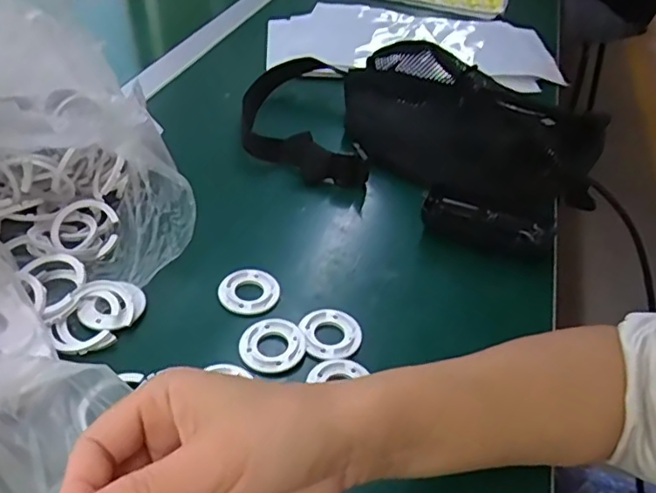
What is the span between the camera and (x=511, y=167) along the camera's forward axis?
0.594 m

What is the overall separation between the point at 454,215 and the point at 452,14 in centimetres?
78.6

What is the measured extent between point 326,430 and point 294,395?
0.066 ft

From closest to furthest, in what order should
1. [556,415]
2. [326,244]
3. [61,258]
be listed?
[556,415]
[61,258]
[326,244]

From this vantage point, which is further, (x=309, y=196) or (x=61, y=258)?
(x=309, y=196)

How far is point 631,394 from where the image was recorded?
313 millimetres

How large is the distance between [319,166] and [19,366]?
1.117 feet

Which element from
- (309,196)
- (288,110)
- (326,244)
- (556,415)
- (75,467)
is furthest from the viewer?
(288,110)

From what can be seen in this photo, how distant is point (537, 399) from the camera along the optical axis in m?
0.287

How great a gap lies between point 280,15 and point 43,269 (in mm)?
638

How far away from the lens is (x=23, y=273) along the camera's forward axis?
39.5cm

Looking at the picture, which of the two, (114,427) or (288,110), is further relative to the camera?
(288,110)

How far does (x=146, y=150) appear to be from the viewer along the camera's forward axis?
0.413 meters

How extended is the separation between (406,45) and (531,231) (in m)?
0.266

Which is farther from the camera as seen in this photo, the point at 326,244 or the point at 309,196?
the point at 309,196

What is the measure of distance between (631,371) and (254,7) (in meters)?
0.786

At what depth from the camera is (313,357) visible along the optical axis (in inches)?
15.33

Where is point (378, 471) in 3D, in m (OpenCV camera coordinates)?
(0.023, 0.104, 0.263)

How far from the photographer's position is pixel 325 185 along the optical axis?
56.3 centimetres

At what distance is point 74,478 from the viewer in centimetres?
21.5

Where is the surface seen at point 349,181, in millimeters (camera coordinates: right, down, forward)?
(21, -63, 555)

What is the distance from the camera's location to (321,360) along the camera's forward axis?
0.388 metres

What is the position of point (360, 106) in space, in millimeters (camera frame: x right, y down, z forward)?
(39, -166, 679)
